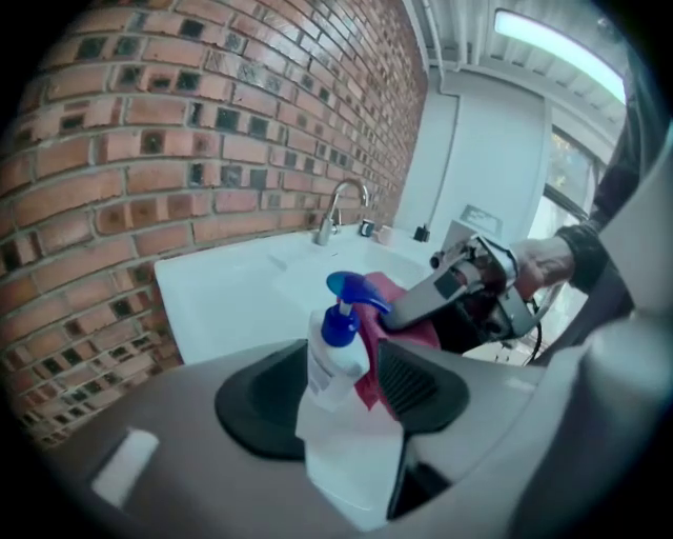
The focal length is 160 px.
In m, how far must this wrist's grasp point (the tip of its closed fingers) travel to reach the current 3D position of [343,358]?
0.021

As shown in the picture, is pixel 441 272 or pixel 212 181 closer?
pixel 441 272

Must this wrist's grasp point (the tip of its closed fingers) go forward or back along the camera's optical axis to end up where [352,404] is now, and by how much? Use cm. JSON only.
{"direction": "forward", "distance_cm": 6.1}

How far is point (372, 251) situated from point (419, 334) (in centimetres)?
65.6

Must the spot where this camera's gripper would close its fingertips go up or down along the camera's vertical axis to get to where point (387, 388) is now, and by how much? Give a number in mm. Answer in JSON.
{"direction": "down", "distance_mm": 20}

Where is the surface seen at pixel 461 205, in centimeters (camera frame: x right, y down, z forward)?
(118.9, -59.5, 126.2)

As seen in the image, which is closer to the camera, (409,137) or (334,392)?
(334,392)

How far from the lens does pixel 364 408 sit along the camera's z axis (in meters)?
0.168

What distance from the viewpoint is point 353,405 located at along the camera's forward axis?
0.169 m

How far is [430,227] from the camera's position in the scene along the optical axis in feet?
4.834

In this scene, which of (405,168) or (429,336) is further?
(405,168)

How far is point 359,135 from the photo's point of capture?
0.579 metres

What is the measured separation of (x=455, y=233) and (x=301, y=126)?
48.8 centimetres

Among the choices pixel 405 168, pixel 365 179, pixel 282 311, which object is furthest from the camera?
pixel 405 168

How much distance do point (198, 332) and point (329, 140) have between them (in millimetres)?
646

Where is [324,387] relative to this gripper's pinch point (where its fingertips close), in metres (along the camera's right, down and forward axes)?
(-0.022, 0.066, 0.023)

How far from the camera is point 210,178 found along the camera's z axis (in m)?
0.255

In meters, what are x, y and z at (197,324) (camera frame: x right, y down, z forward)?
(-0.225, 0.092, 0.194)

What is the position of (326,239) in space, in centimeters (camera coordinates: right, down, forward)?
(-4.6, -10.4, 59.3)

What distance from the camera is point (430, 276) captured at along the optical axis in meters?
0.128

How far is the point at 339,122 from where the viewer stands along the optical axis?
1.508 ft

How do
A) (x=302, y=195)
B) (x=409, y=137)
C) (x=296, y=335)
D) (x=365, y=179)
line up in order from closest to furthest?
(x=296, y=335), (x=302, y=195), (x=365, y=179), (x=409, y=137)

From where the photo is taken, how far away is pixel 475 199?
3.837 ft

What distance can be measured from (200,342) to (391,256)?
75.9cm

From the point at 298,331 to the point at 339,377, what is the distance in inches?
6.60

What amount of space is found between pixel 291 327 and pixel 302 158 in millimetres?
474

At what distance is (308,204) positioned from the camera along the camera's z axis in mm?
545
